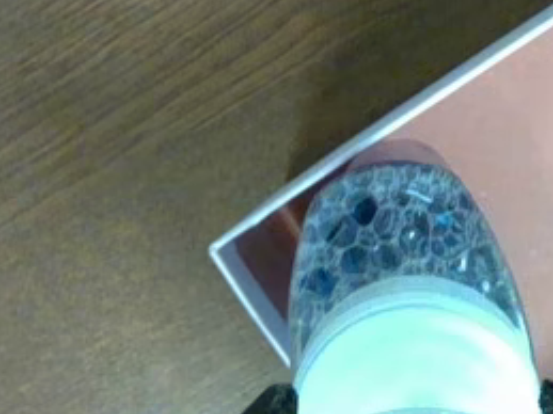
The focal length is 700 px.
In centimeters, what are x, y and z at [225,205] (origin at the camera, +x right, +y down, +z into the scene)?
(-1.8, -0.1, 27.6)

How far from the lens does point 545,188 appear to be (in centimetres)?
24.8

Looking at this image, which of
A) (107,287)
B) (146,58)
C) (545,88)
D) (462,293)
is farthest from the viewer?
(107,287)

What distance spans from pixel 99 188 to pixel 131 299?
0.148 feet

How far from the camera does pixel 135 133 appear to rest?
27.8 cm

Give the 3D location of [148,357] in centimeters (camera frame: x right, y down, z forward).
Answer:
(-4.8, 5.9, 29.5)

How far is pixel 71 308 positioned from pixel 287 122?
11.4 cm

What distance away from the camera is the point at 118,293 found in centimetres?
29.2

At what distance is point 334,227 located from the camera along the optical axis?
0.14m

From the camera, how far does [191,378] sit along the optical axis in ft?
0.96

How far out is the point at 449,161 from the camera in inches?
9.99

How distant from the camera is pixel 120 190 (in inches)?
11.17

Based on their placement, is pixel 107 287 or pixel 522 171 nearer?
pixel 522 171

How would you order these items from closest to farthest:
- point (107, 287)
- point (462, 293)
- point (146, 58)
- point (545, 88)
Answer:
point (462, 293) < point (545, 88) < point (146, 58) < point (107, 287)

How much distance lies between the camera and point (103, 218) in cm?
28.8

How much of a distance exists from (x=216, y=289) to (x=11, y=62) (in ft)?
0.38

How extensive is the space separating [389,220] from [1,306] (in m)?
0.21

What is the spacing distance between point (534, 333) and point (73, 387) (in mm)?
185

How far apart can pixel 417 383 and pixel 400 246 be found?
3.7 centimetres

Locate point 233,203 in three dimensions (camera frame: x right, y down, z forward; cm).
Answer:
(-1.5, -0.1, 27.5)

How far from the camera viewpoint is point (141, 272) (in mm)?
288

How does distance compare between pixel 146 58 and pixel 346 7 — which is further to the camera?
pixel 146 58

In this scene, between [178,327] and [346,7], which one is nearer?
[346,7]
